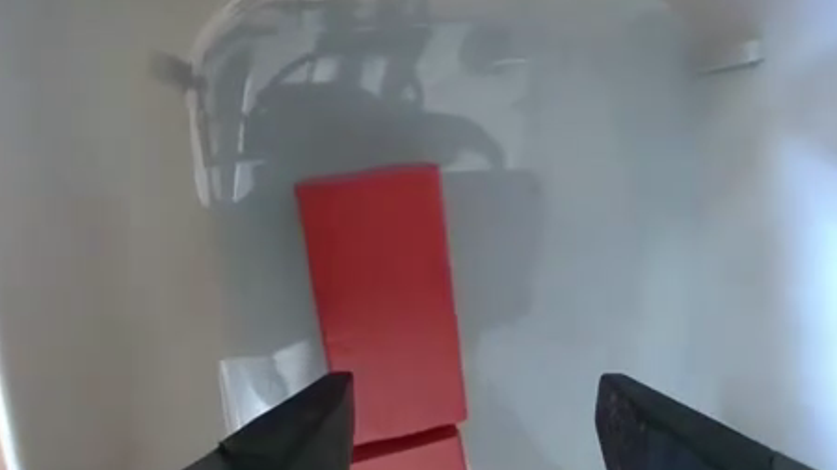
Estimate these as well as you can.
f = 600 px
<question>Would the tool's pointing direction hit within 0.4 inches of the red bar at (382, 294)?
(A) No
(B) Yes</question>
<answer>(A) No</answer>
